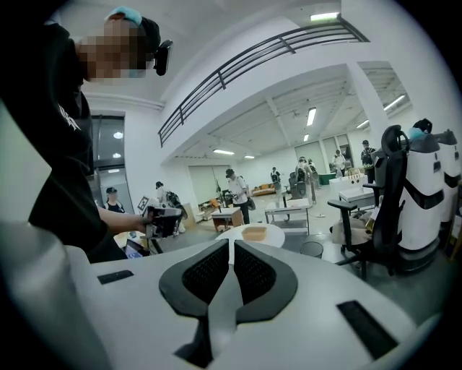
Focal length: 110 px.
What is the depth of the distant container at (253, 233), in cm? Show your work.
Actual span ≈ 15.4 cm
Edge pixels: (242, 234), (266, 234)
Span in the image = 266 − 242 = 24 px
Distance = focal length × actual span ÷ span in the image = 110 × 15.4 ÷ 24 = 70.6 cm
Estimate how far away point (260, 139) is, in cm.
446.0
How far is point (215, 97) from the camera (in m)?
1.823
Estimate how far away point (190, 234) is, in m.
2.824
